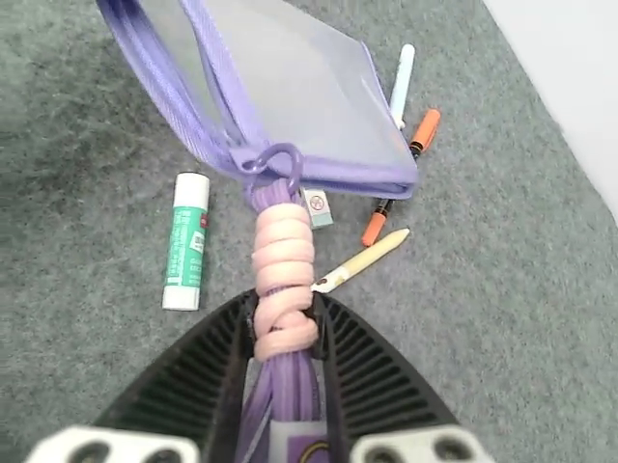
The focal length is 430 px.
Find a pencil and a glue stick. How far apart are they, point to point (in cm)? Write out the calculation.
Pencil: pixel (362, 261), depth ≈ 31.1 cm
Glue stick: pixel (185, 242), depth ≈ 25.0 cm
Offset across the image ≈ 10.9 cm
Depth offset = 31.1 - 25.0 = 6.1 cm
Straight-line distance = √(offset across the image² + depth offset²) = √(10.9² + 6.1²) = 12.5 cm
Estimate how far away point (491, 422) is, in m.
0.340
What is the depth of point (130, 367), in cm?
24.1
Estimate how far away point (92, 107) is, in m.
0.261
